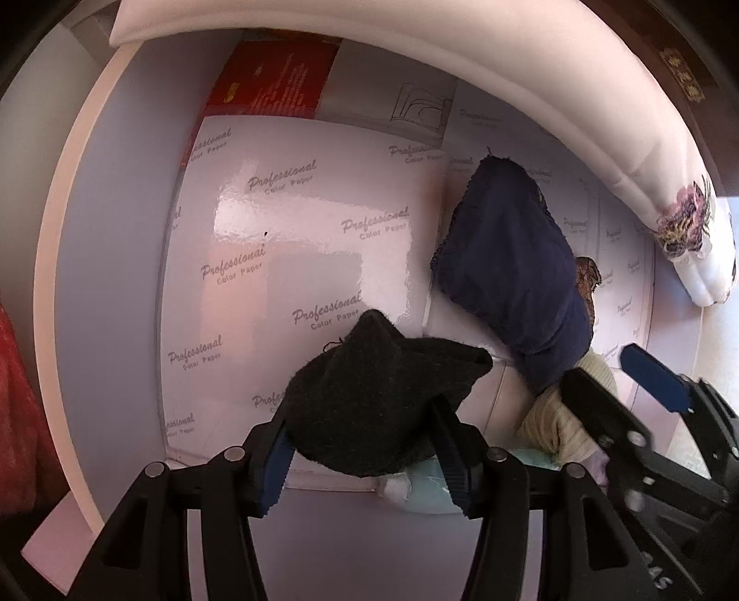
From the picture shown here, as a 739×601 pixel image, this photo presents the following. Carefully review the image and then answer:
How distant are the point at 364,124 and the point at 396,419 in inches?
5.86

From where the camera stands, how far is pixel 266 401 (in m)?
0.143

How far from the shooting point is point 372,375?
102 mm

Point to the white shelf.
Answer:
(106, 241)

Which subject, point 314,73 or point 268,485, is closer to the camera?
point 268,485

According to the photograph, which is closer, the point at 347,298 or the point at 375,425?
the point at 375,425

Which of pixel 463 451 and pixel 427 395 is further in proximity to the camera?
pixel 427 395

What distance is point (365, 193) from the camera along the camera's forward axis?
0.138 m

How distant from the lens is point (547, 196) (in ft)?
0.517

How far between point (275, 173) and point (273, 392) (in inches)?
4.50

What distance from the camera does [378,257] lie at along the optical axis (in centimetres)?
14.3

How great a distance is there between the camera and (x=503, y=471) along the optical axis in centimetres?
6.0

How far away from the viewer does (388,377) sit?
0.103 metres

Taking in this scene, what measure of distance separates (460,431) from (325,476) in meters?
0.111

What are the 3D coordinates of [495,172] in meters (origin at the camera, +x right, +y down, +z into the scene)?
(0.062, -0.068, 0.112)

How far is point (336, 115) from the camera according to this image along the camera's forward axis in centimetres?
12.9

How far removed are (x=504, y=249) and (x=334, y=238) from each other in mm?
82

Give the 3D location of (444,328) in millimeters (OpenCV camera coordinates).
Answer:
(45, 6, 154)
